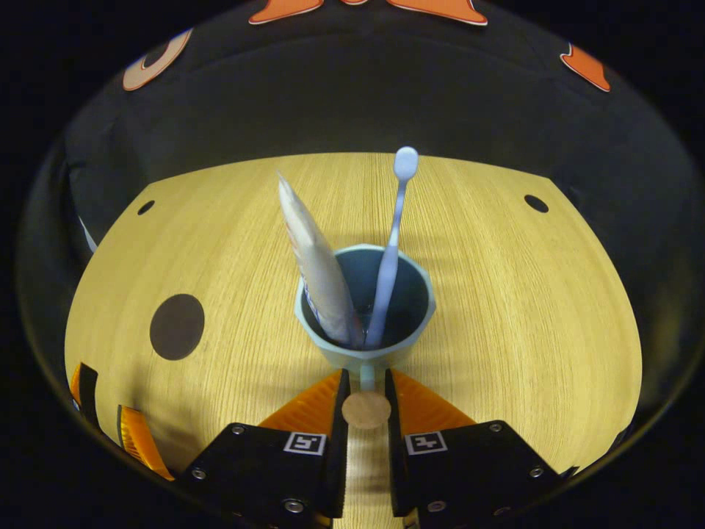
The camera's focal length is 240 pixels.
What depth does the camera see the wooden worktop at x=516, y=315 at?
About 7.8 in
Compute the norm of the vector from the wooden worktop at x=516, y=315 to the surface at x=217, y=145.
About 25.1 in
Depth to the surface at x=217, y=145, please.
About 15.6 in
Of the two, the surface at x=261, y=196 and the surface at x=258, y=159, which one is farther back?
The surface at x=258, y=159
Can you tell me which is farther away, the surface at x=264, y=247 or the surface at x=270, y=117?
The surface at x=270, y=117
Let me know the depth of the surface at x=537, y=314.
About 7.7 in
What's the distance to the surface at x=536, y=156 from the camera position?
About 13.9 in
